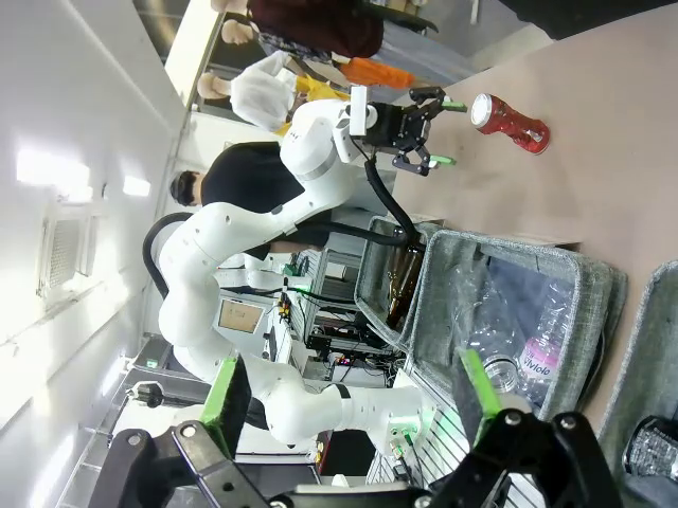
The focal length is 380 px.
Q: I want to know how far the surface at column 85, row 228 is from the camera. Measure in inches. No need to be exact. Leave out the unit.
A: 107
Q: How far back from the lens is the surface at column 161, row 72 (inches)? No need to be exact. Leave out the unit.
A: 152
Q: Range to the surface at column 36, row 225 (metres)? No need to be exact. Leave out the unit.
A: 1.96
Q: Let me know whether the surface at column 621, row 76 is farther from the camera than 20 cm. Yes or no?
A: yes
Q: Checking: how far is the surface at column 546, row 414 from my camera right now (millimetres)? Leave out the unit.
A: 322
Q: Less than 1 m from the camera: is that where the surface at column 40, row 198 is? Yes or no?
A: no
